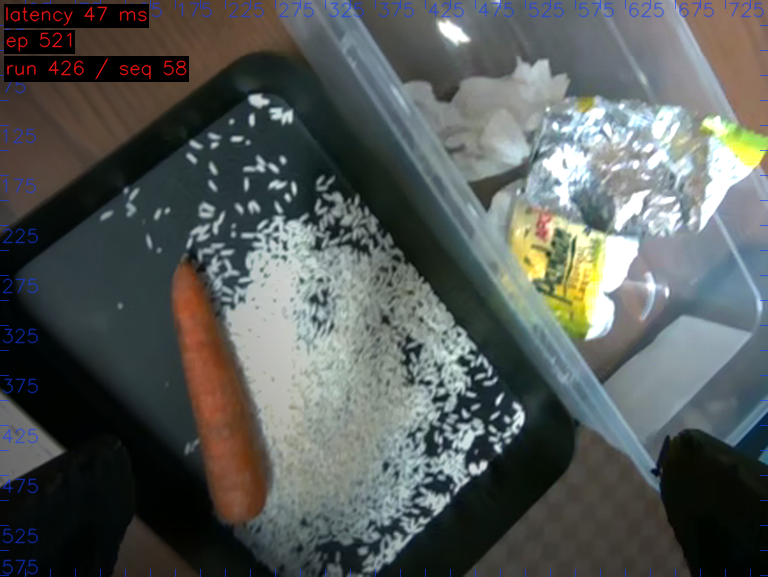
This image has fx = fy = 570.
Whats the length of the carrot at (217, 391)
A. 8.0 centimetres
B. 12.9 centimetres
B
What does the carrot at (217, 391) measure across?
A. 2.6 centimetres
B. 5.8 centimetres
A
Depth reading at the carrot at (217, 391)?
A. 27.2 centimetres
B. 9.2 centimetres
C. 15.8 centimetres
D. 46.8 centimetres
A
